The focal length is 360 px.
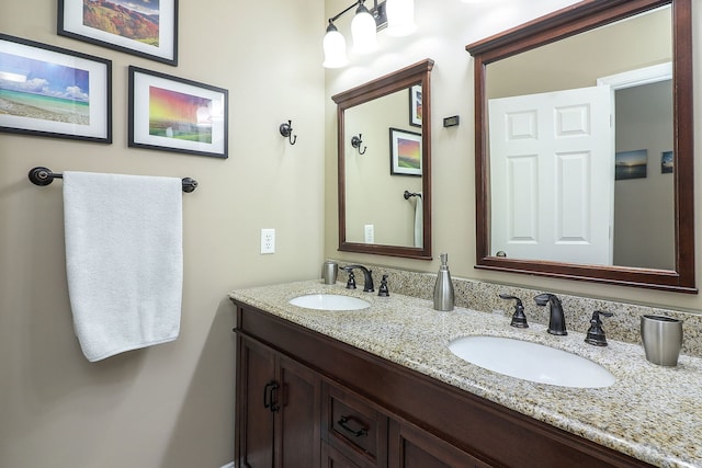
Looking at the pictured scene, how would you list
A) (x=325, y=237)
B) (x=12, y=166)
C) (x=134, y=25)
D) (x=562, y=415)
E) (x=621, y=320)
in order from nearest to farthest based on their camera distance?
(x=562, y=415)
(x=621, y=320)
(x=12, y=166)
(x=134, y=25)
(x=325, y=237)

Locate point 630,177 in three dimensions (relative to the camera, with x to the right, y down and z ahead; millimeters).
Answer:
(790, -161, 1026)

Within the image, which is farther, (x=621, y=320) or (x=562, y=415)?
(x=621, y=320)

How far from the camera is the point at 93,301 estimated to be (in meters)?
1.23

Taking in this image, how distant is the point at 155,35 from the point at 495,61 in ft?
4.36

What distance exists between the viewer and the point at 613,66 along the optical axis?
1.06 m

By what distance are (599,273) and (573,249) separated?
0.10 metres

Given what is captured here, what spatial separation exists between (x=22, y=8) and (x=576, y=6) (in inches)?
69.7

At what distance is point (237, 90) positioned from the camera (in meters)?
1.69

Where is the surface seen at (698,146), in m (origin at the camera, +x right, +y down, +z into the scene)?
(0.88, -0.22, 0.92)

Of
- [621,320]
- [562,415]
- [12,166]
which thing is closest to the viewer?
[562,415]

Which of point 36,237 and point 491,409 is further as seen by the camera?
point 36,237

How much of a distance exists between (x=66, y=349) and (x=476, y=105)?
172 cm

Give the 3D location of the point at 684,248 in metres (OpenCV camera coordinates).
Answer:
(0.86, 0.04, 0.94)

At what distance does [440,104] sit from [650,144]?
72 centimetres

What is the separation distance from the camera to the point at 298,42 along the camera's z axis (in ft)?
6.28

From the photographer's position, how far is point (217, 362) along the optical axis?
65.2 inches

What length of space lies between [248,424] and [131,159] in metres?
1.21

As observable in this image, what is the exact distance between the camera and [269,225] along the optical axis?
181 centimetres

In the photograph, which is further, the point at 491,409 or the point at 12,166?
the point at 12,166

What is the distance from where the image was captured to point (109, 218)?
127cm

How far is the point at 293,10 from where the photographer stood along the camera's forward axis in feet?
6.20

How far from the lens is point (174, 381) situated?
5.02ft
